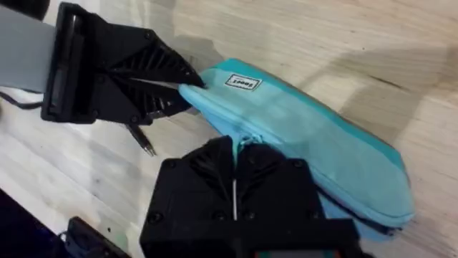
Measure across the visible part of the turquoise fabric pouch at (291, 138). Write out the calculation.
True size: about 19.8 cm
Edges: (206, 86), (413, 214)
Size in the image = sqrt((413 - 206)^2 + (214 - 86)^2) = 243 px
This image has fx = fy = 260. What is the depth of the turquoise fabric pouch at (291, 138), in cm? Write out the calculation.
Distance from the camera = focal length * true size / size in the image = 260 * 19.8 / 243 = 21.2 cm
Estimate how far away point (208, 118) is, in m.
0.23
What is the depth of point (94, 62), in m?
0.22
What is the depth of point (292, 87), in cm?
27.8
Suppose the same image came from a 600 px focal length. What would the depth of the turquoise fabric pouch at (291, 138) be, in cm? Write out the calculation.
Distance from the camera = focal length * true size / size in the image = 600 * 19.8 / 243 = 48.9 cm
